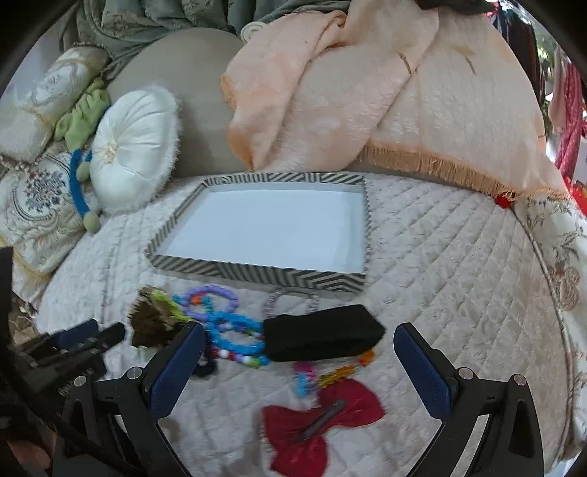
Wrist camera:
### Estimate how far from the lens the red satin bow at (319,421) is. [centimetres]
14.8 cm

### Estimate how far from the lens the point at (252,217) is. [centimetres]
38.0 cm

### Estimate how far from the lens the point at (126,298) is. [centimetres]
29.1 cm

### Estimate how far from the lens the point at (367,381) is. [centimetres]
18.6 cm

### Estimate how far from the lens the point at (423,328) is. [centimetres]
21.4 cm

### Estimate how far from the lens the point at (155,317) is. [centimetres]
21.3 cm

